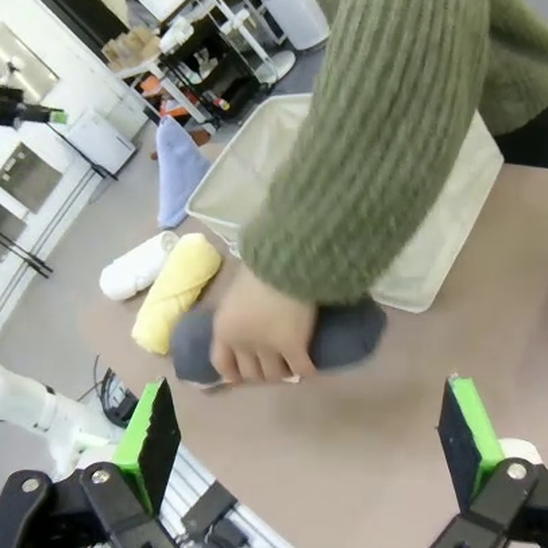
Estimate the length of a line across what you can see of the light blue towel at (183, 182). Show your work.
True span ~ 20.8 cm
Edges: (183, 128), (184, 218)
Span in the image = sqrt((184 - 183)**2 + (218 - 128)**2) = 90 px
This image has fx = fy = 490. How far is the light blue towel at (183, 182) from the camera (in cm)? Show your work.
Depth = focal length * true span / span in the image = 490 * 20.8 / 90 = 113.2 cm
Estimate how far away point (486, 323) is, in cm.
55.5
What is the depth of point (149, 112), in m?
3.785
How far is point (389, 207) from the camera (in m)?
0.329
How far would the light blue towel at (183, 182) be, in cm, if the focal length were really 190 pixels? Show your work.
Depth = focal length * true span / span in the image = 190 * 20.8 / 90 = 43.9 cm
